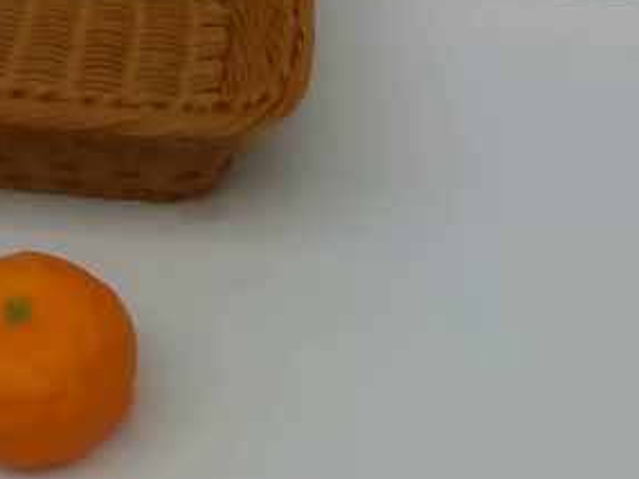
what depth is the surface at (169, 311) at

20.4 inches

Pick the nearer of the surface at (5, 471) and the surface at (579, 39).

the surface at (5, 471)

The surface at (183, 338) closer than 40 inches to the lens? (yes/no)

yes

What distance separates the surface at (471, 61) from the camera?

26.1 inches

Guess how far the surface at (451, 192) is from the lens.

23.1 inches

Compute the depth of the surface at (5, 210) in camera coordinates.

21.8 inches

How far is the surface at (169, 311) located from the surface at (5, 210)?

3.5 inches

